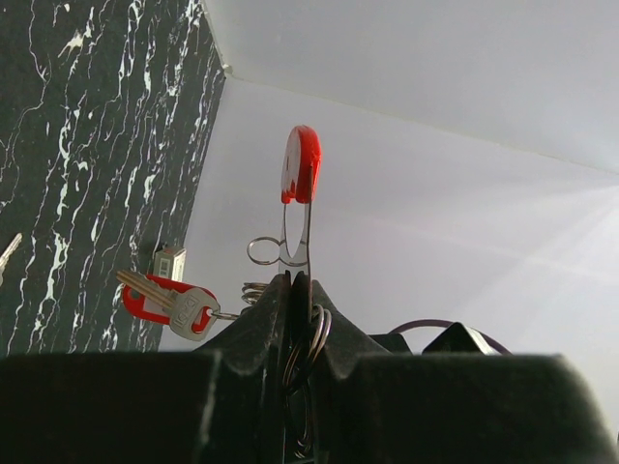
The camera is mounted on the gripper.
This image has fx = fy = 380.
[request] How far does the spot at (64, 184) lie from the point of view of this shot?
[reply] About 0.337 m.
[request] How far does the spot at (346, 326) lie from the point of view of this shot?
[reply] About 0.092 m.
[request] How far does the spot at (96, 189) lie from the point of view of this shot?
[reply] About 0.392 m.
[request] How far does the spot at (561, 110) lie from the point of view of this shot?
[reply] About 0.682 m.
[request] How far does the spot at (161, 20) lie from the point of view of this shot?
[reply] About 0.449 m.
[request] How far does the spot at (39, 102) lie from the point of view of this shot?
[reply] About 0.286 m.
